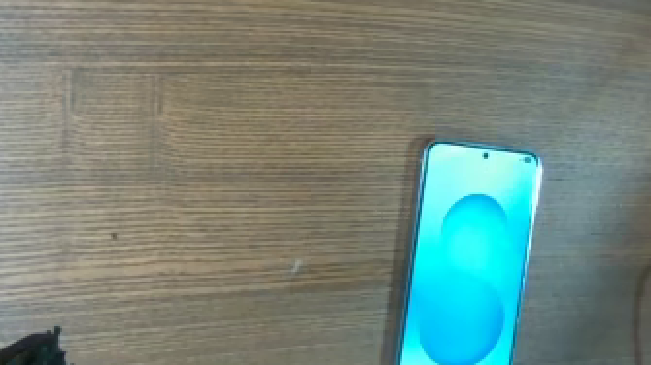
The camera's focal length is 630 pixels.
Q1. How far away does the point at [512, 154] sit from the point where this was shot (cm)? Round it. Don't use digits.
A1. Thirty-three centimetres.

Q2. How far away does the point at [407, 101] sit from the point where this was shot (cm)? Round it. Don't use digits.
A2. Thirty-two centimetres.

Q3. How far away does the point at [525, 185] sit from the point where this was shot (cm)? Round it. Don't use digits.
A3. Thirty-four centimetres.

